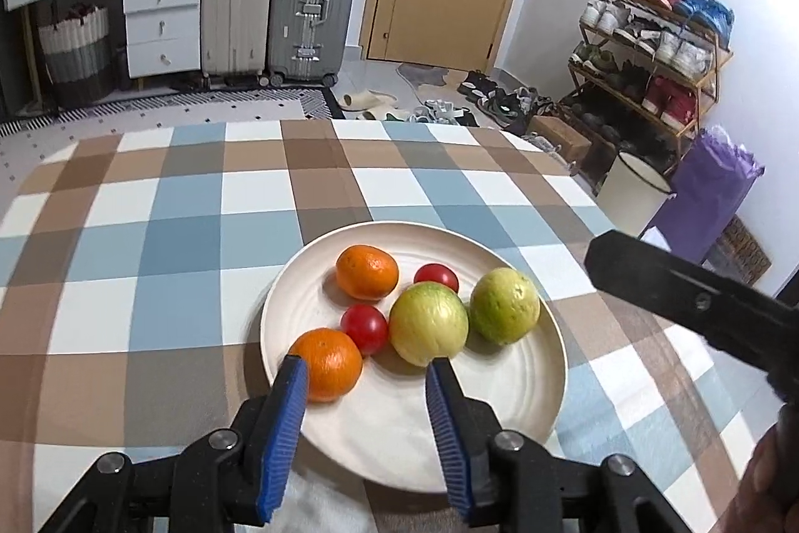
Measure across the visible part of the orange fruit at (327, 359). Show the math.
True size ≈ 3.7 cm
Edges: (315, 329), (342, 394)
Size in the image = √((342 - 315)² + (394 - 329)²) = 70 px
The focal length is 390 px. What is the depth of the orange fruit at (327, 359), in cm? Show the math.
Distance = focal length · true size / size in the image = 390 · 3.7 / 70 = 20.6 cm
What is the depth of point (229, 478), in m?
0.069
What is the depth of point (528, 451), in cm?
7.7
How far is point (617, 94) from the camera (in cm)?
120.7
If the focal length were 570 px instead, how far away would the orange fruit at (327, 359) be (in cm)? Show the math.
Distance = focal length · true size / size in the image = 570 · 3.7 / 70 = 30.1 cm
